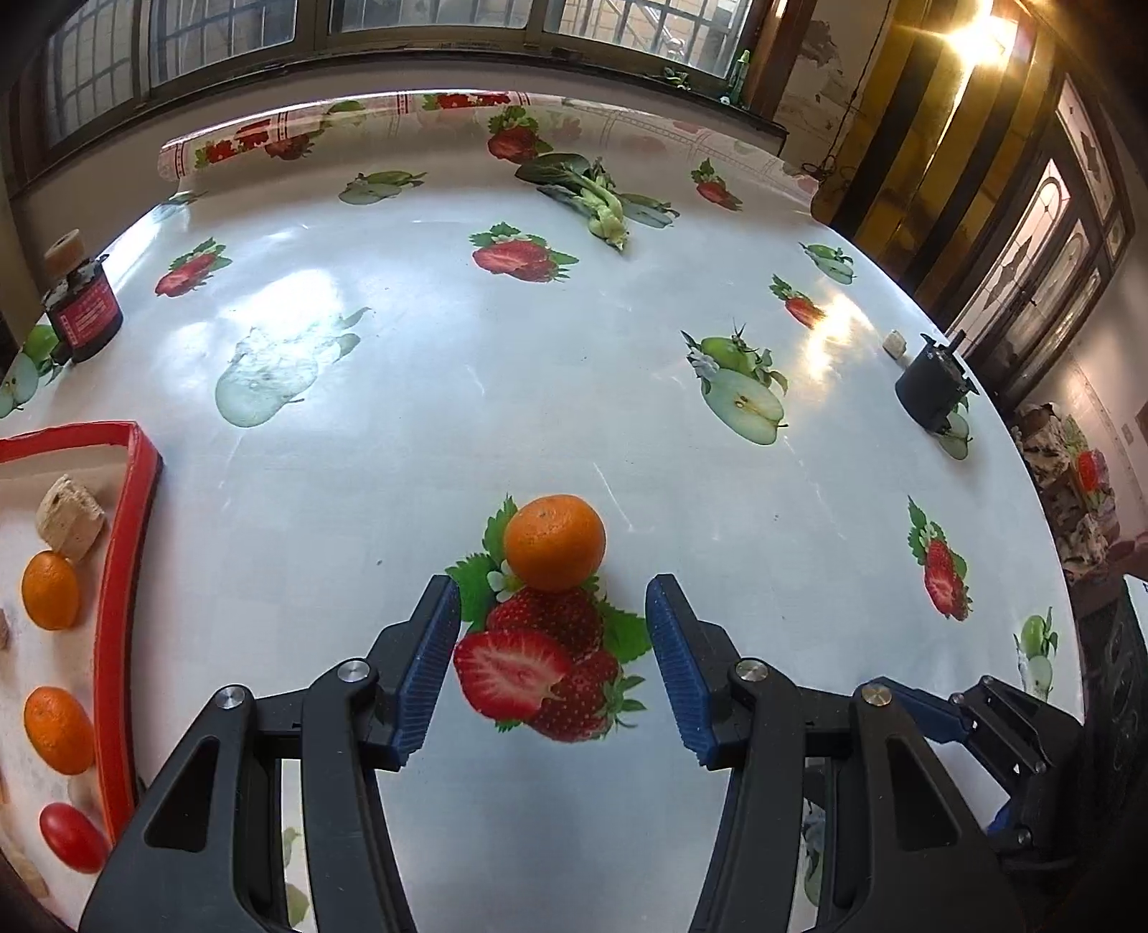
**Question:** narrower than 0.8 inches, the orange mandarin at 554,542?
1) Yes
2) No
**Answer:** 2) No

**Question:** distance camera the orange mandarin at 554,542
1) 6 inches
2) 10 inches
**Answer:** 1) 6 inches

**Question:** how far away is the bok choy at 589,191 from the camera in this shot
1) 9 inches
2) 6 inches
3) 13 inches
4) 4 inches
**Answer:** 3) 13 inches

